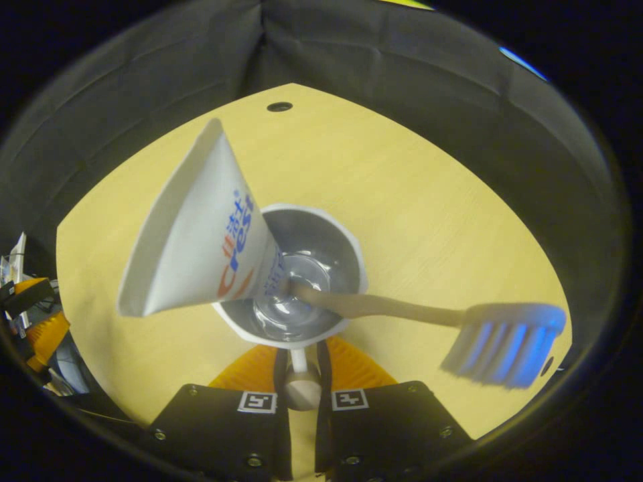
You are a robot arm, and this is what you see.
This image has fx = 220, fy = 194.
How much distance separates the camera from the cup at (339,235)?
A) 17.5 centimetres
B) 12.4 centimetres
B) 12.4 centimetres
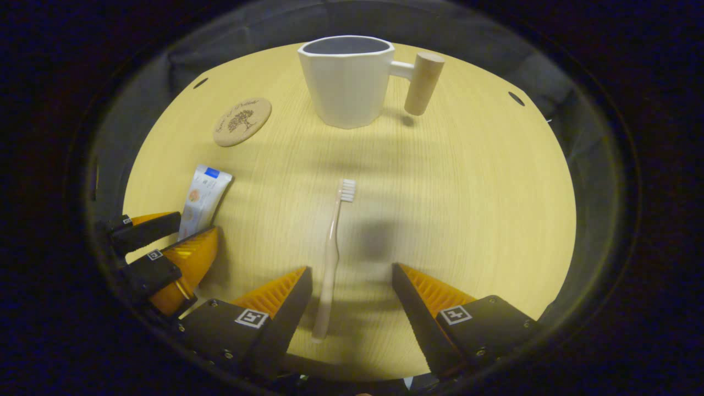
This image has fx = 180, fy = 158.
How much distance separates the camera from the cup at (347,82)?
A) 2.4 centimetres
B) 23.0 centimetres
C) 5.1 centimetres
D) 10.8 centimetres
D) 10.8 centimetres
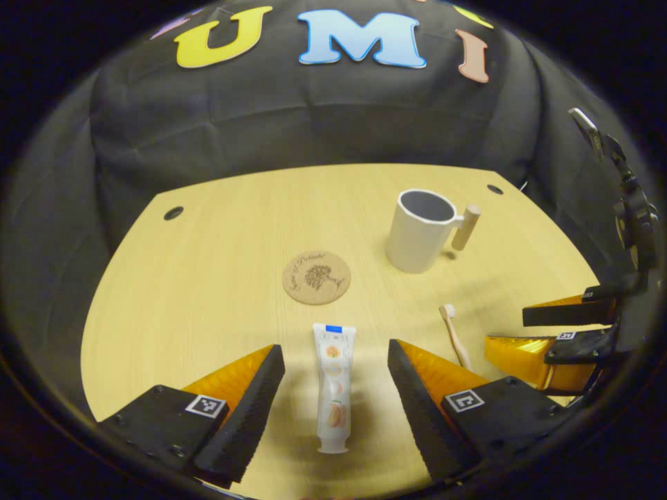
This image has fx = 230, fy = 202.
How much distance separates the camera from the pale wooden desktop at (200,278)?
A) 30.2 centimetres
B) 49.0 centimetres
A) 30.2 centimetres
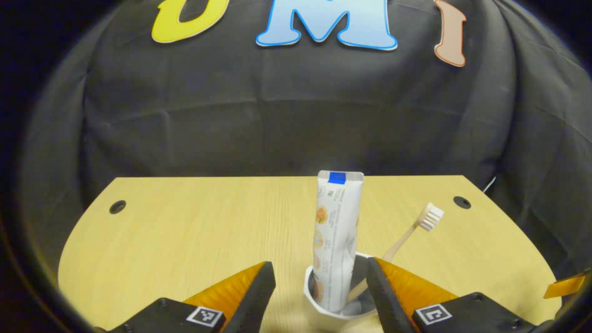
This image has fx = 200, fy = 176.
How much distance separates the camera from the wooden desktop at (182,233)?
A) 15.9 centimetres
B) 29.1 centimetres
B) 29.1 centimetres
